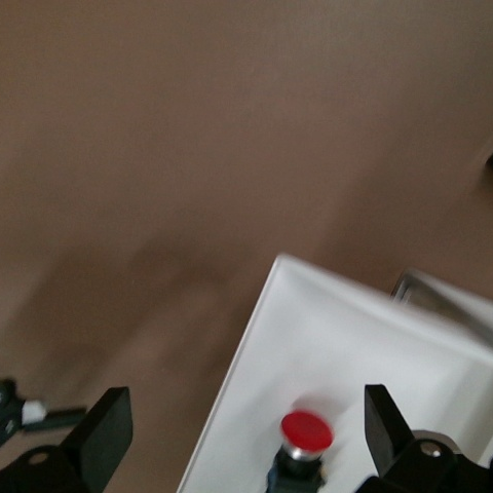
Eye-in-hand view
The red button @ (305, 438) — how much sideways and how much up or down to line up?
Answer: right by 3.6 cm and down by 10.2 cm
